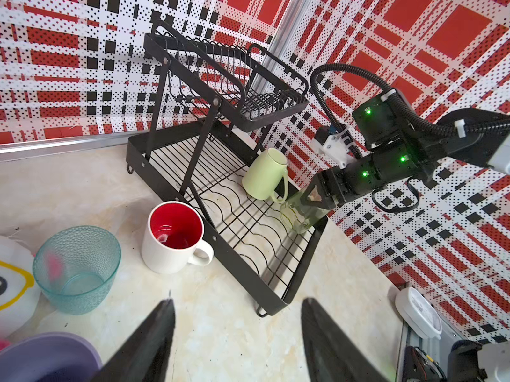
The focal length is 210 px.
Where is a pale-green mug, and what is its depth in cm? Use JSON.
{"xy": [264, 175], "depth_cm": 50.2}
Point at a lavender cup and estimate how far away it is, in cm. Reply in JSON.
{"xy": [36, 360], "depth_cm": 17.8}
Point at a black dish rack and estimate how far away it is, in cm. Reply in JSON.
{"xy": [301, 274], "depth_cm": 40.0}
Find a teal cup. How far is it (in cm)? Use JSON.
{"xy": [76, 267], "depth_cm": 29.2}
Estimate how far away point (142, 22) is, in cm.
41.7
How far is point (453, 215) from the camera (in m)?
0.53
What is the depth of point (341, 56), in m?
0.60
